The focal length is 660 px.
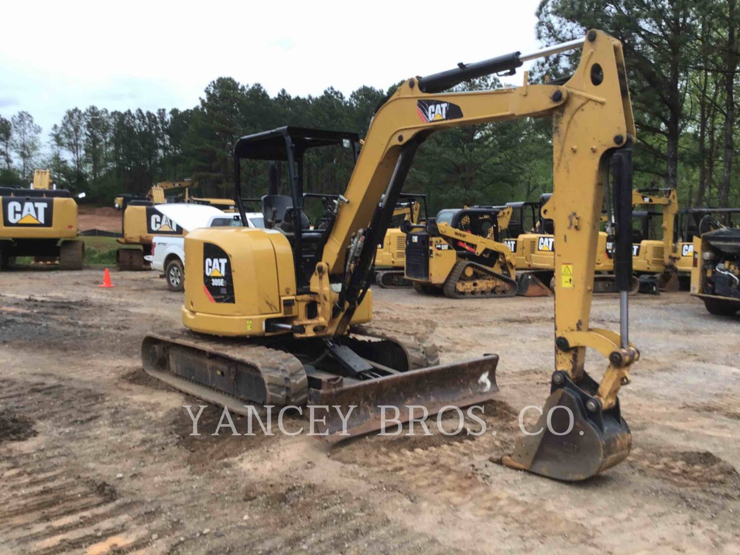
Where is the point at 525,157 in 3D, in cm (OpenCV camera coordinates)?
(807, -621, 3428)

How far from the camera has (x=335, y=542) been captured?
11.5 ft

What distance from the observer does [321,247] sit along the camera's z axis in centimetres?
592

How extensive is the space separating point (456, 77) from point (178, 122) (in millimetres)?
57640

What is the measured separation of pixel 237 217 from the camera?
32.3 feet

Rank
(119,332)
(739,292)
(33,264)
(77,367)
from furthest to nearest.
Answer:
(33,264), (739,292), (119,332), (77,367)

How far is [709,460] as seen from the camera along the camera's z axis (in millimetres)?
4738

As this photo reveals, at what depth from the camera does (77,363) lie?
7.62 meters

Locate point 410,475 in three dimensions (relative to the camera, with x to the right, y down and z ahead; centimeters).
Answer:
(27, 132, 440)

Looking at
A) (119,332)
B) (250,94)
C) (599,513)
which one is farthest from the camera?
(250,94)

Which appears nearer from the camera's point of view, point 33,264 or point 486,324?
point 486,324

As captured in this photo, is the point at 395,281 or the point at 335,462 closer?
the point at 335,462

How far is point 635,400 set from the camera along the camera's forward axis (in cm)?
644

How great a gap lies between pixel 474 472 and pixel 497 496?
15.2 inches

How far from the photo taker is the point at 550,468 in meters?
4.28

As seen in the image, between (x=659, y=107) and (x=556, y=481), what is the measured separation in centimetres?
2026

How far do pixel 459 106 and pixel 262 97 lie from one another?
44.9m

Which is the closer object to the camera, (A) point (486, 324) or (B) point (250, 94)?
(A) point (486, 324)

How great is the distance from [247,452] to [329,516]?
4.00 ft

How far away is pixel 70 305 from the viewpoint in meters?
12.2

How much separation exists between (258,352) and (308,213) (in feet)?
4.79

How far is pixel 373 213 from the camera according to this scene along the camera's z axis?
5.68 meters

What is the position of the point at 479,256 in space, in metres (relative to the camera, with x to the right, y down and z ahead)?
(2.60, -0.51, 15.78)
